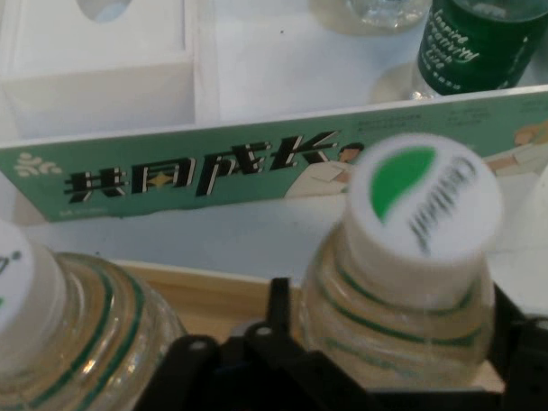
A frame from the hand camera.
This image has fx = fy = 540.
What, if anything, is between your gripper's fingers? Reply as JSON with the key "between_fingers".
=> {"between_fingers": "clear bottle with a white cap"}
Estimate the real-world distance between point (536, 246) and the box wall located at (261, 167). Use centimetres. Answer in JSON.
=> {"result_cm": 16.2}
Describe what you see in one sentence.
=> Two clear bottles with white caps are in the foreground by a black gripper, with a green printed panel bearing large Chinese characters, a white box and a green-labelled bottle behind them.
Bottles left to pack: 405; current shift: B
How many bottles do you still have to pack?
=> 405 bottles
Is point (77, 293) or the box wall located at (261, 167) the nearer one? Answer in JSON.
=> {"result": "point (77, 293)"}
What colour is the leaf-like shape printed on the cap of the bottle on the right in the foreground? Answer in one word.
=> Green
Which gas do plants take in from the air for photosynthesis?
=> Carbon dioxide
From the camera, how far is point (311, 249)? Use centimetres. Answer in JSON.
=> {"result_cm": 31.6}
